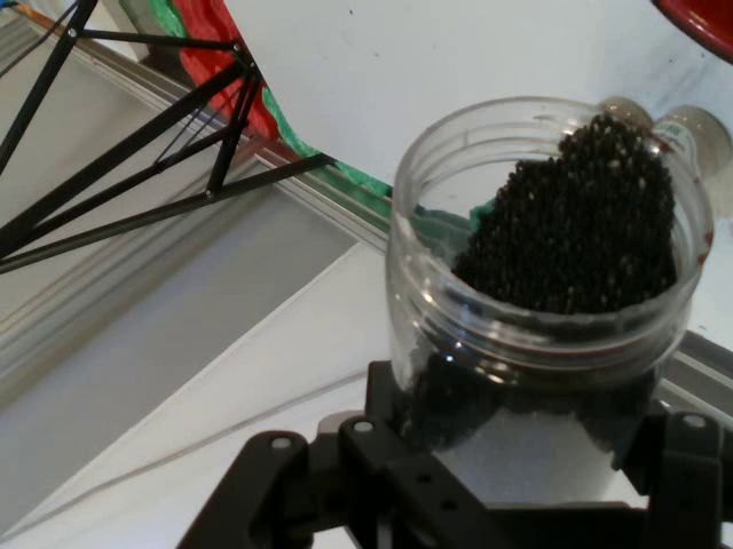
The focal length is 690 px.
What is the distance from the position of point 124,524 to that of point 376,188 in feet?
1.624

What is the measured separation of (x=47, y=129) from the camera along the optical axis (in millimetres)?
1607

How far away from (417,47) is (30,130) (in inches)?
55.38

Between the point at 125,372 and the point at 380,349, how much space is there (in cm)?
36.5

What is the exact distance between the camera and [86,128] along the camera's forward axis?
1.556 meters

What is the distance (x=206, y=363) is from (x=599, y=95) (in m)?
0.660

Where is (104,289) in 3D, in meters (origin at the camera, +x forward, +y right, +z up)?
(1.056, -0.397, -0.024)

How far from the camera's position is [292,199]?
1.105 meters

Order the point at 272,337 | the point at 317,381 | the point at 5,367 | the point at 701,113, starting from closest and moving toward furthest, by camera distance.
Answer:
the point at 701,113 < the point at 317,381 < the point at 272,337 < the point at 5,367

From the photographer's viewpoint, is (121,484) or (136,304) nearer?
(121,484)

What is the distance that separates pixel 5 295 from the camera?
1.070m

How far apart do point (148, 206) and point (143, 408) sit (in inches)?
16.11

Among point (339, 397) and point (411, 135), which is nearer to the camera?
point (411, 135)

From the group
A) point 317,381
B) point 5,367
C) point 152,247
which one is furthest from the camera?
point 152,247

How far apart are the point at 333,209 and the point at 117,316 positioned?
1.197 feet

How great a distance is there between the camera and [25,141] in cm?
159.2

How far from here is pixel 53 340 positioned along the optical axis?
1.022 metres

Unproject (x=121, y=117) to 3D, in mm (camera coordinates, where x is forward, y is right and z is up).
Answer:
(1545, -543, 349)

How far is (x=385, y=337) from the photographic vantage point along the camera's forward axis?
832 mm

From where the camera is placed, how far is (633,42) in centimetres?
33.6

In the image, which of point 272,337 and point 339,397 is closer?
point 339,397

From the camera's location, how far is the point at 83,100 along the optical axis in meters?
1.665

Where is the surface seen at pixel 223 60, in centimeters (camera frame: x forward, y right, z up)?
(109.8, -22.6, 33.9)
